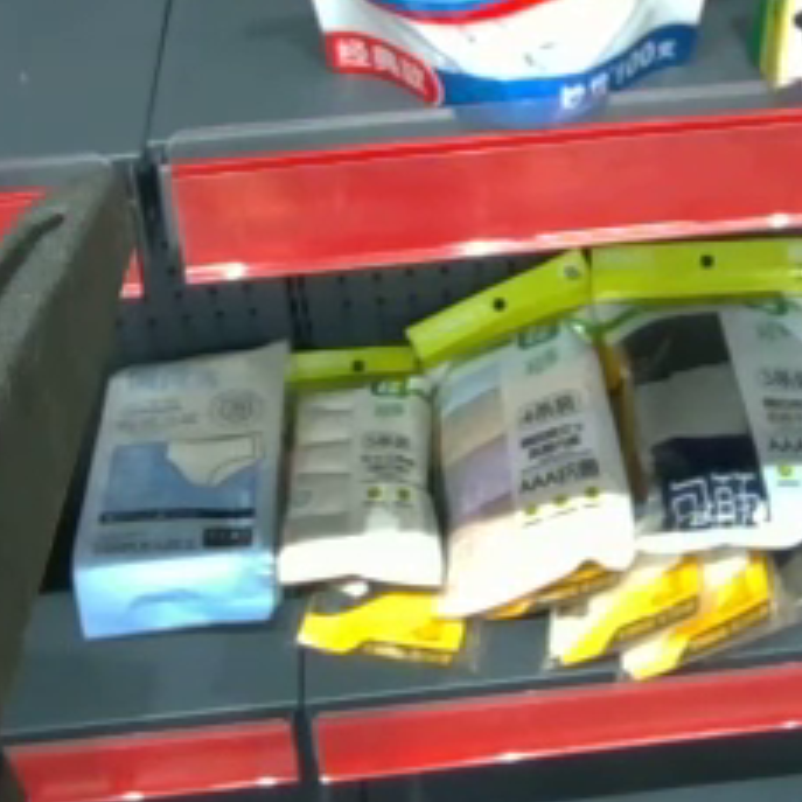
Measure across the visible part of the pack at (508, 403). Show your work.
True span: about 21.4 cm
Edges: (488, 292), (541, 585)
Span in pixels = sqrt((541 - 488)^2 + (585 - 292)^2) = 298 px
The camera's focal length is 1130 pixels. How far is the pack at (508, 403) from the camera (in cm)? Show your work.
Distance from the camera = focal length * true span / span in pixels = 1130 * 21.4 / 298 = 81.1 cm
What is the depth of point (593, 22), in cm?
36.9
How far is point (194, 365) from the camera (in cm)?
84.0
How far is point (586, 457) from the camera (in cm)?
80.4
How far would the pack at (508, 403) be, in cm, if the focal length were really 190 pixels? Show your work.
Distance from the camera = focal length * true span / span in pixels = 190 * 21.4 / 298 = 13.6 cm
